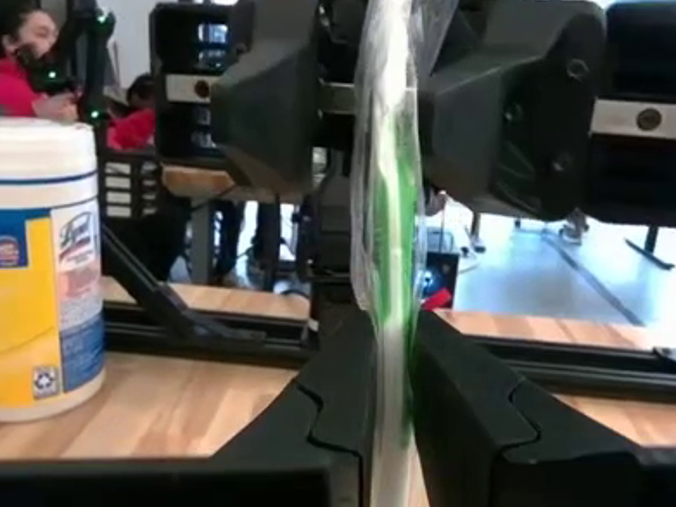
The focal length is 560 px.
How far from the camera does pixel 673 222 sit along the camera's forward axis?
0.167m

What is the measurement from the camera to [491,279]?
3.136 meters

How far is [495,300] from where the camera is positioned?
112.45 inches

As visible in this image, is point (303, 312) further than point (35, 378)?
Yes

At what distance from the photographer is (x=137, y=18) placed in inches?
135.60

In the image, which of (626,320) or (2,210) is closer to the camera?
(2,210)

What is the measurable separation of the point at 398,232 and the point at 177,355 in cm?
45.5

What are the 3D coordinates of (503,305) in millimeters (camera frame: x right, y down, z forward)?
(823, 256, 2787)

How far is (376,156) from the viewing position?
0.106m

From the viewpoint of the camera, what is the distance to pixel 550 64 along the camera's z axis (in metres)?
0.154

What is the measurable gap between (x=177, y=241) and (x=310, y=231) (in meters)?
1.273

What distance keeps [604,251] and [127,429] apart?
12.790 ft

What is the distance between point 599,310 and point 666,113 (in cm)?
293.9

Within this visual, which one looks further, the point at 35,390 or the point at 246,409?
the point at 246,409

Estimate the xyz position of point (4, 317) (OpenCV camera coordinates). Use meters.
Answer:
(-0.227, 0.043, 0.385)

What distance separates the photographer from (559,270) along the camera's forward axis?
337.0 cm

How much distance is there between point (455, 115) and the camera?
127 millimetres
